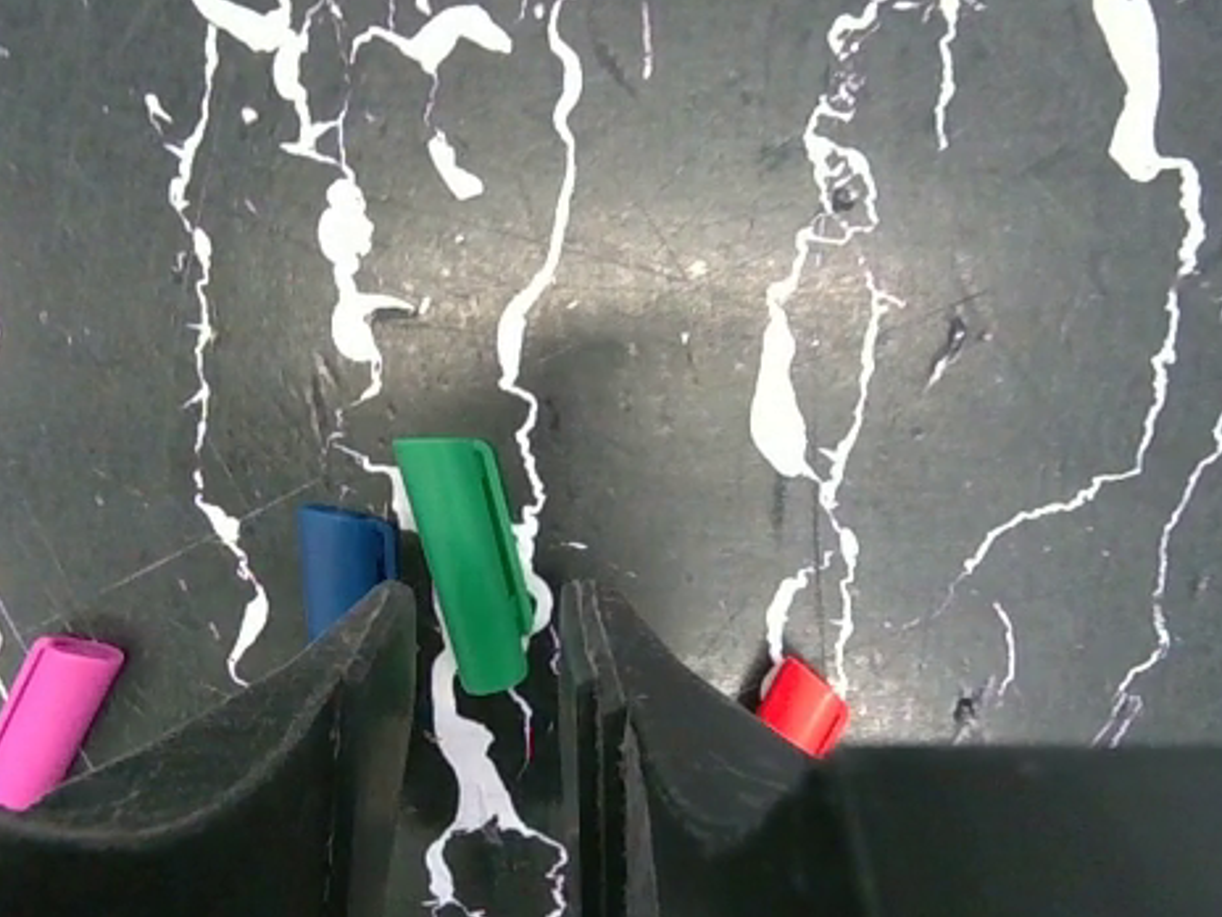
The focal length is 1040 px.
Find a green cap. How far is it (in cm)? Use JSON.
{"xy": [454, 486], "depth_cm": 15.9}
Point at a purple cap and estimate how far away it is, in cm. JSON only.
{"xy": [61, 683], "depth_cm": 16.1}
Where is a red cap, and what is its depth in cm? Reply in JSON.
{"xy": [799, 710], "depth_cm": 16.1}
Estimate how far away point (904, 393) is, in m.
0.167
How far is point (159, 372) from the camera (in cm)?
16.7
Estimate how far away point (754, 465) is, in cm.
16.8
